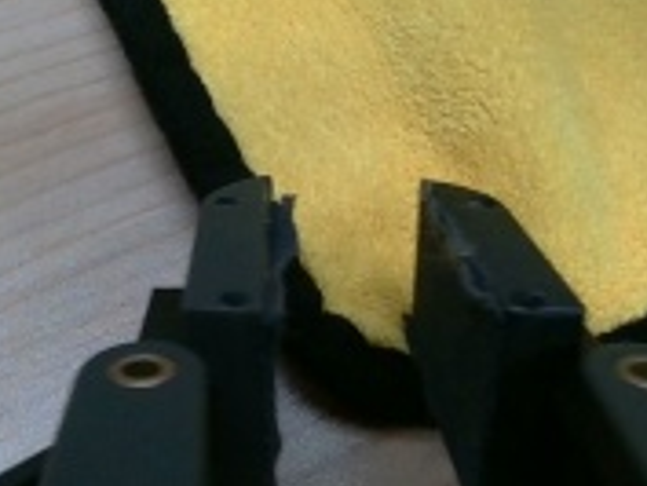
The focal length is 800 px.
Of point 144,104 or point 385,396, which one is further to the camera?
point 144,104

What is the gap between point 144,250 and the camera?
11.7cm

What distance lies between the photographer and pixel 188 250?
11.8cm

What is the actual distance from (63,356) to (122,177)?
1.19 inches

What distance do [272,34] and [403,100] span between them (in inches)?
1.04

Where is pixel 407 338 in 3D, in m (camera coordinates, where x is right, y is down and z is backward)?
(0.011, 0.013, -0.108)

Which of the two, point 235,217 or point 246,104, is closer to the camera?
point 235,217

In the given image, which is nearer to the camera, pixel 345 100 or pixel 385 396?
pixel 385 396

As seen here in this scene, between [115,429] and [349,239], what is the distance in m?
0.057

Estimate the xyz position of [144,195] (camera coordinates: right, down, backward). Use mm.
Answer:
(-28, -7, -122)

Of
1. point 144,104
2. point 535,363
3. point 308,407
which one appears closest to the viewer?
point 535,363

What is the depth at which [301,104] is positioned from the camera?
134 millimetres

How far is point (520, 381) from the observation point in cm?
7.5

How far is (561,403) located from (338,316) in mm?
35

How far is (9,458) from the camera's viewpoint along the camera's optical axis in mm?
100

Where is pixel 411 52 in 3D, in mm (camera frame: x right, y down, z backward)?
(15, -34, -143)

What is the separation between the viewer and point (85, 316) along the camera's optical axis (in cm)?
11.1

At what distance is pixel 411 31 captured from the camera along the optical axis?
145 mm

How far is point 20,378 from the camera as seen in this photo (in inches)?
4.15

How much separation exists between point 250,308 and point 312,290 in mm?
30

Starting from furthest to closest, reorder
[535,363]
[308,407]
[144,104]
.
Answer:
[144,104], [308,407], [535,363]

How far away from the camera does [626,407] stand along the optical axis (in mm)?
66
